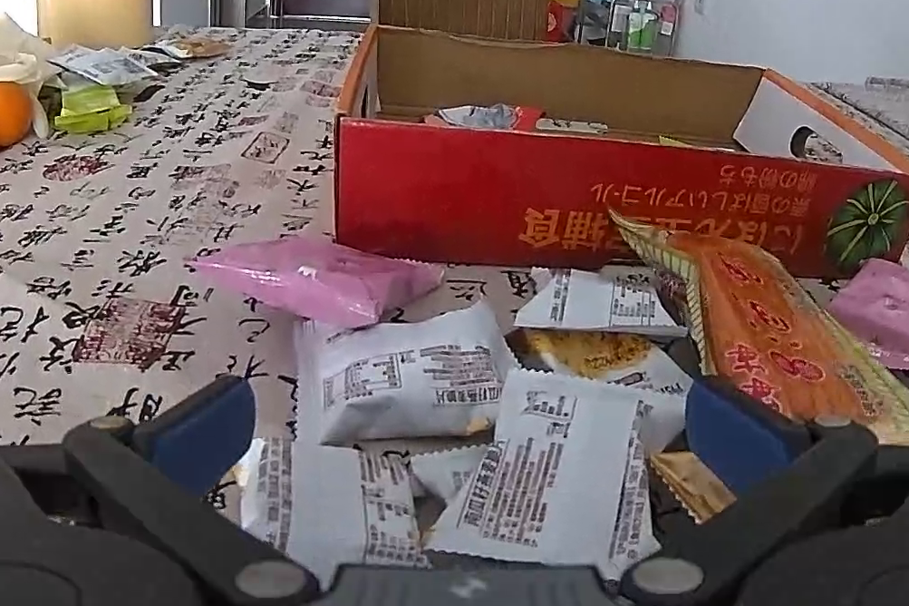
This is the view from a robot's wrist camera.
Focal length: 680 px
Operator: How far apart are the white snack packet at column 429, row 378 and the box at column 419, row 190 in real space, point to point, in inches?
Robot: 4.4
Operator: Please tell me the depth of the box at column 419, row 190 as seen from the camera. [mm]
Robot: 306
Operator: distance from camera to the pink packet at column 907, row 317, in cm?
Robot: 26.2
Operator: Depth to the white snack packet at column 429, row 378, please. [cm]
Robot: 21.6
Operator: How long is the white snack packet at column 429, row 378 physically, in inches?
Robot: 2.6
